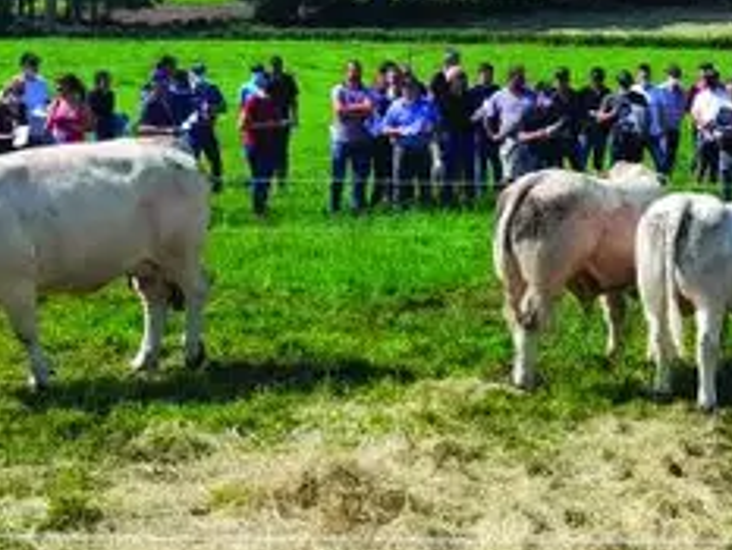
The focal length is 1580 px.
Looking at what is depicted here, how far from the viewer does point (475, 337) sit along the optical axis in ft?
44.4

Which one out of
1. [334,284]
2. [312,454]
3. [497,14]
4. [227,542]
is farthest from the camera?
[497,14]

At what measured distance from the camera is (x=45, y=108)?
20.5 metres

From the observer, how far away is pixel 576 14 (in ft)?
256

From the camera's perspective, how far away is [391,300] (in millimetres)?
15158

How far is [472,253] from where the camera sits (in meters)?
17.0

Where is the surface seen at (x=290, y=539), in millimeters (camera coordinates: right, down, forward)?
(-379, 1366, 8507)

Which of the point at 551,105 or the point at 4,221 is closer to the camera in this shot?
the point at 4,221

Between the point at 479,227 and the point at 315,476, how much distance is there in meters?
9.49

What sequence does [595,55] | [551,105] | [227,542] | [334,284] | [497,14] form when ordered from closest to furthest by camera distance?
[227,542] → [334,284] → [551,105] → [595,55] → [497,14]

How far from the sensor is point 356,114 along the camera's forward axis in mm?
20203

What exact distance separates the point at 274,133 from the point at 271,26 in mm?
51484

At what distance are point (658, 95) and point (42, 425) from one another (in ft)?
44.5

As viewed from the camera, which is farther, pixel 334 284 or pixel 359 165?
pixel 359 165

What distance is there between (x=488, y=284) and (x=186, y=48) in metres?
39.6

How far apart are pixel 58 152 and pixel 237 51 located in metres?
40.0

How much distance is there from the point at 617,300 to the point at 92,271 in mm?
4184

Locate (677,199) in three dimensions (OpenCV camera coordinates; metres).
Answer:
(2.27, -0.54, 11.39)

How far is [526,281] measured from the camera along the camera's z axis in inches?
477

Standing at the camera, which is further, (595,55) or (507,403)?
(595,55)

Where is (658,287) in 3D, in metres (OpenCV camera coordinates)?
(2.14, 0.09, 11.47)

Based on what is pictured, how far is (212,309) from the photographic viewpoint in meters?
14.9

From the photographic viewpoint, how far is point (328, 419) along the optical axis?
11202mm
